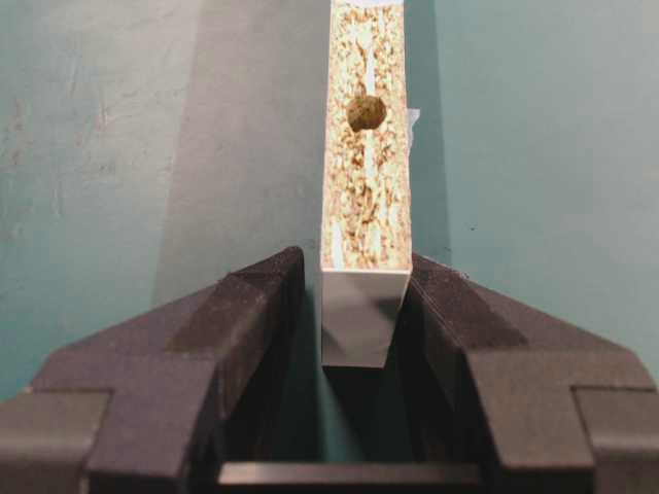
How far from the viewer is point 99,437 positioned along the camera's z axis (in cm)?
6.7

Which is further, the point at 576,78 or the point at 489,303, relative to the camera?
the point at 576,78

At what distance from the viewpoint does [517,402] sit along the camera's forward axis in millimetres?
71

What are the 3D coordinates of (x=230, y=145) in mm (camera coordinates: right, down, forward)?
(-23, -26, 175)

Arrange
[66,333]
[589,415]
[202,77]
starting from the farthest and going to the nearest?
1. [202,77]
2. [66,333]
3. [589,415]

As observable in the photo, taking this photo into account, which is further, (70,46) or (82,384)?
(70,46)

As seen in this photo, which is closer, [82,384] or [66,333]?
[82,384]

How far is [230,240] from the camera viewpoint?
6.38 inches

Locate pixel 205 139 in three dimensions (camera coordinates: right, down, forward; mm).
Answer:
(-30, -28, 176)

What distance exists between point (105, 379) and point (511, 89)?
14.7 cm

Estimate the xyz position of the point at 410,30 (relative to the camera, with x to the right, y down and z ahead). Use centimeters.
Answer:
(2.8, -6.3, 19.5)

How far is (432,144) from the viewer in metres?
0.176

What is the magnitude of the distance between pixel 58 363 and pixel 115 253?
8.4cm

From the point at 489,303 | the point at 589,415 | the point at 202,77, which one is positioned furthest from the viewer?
the point at 202,77

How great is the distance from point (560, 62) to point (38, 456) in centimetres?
17.5

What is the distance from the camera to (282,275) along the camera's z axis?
0.410 feet

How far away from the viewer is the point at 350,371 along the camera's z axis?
0.147 m

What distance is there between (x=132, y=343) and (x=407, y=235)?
49 millimetres

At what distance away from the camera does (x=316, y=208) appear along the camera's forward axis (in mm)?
166

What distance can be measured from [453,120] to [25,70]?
0.123 meters

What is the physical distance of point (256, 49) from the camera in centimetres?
19.1

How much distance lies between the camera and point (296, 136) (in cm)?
17.7

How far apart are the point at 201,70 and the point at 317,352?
0.090m
